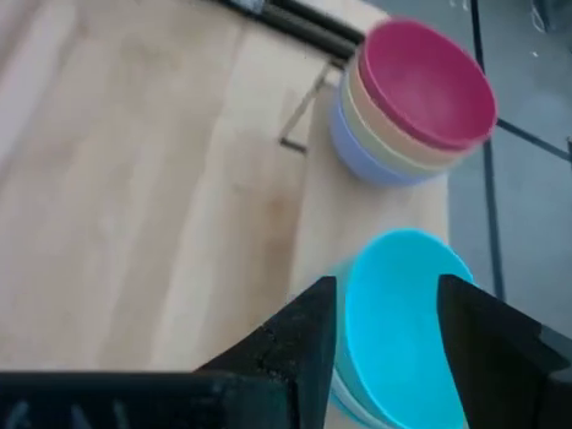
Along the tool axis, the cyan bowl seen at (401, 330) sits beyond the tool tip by 22 cm.
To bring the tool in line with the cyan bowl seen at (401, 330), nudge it right.
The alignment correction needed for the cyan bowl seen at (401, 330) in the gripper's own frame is 4 cm right and 17 cm down.
